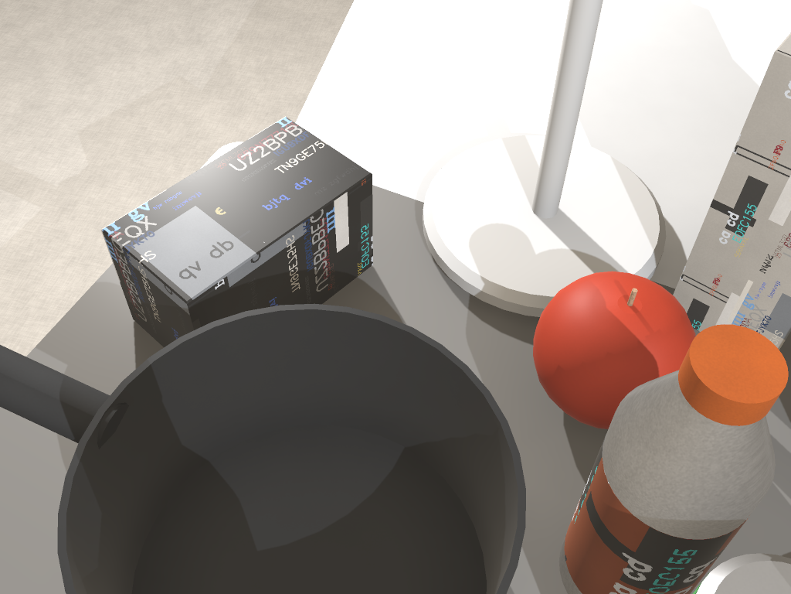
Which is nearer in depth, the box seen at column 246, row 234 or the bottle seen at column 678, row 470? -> The bottle.
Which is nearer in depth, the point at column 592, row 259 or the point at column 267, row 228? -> The point at column 267, row 228.
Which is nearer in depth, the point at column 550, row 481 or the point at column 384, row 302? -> The point at column 550, row 481.
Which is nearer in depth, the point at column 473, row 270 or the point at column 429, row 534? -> The point at column 429, row 534.
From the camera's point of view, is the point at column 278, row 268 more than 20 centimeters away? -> Yep.
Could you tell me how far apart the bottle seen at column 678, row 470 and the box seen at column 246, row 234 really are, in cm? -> 23.6 centimeters.
